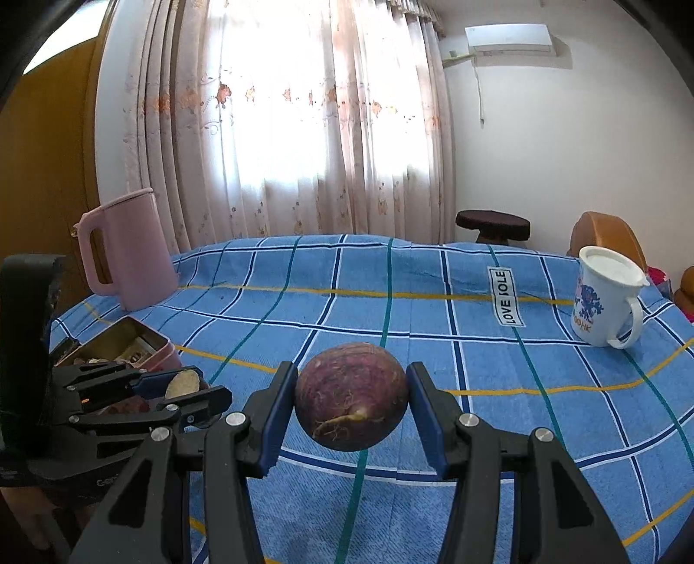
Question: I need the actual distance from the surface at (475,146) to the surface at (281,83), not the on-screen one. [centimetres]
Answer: 179.6

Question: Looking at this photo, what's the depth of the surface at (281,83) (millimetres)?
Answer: 953

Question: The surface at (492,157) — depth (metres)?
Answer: 1.867

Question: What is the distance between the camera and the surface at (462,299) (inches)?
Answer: 12.7

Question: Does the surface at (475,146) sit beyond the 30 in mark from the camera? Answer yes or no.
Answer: yes

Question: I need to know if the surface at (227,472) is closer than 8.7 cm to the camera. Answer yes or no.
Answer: yes

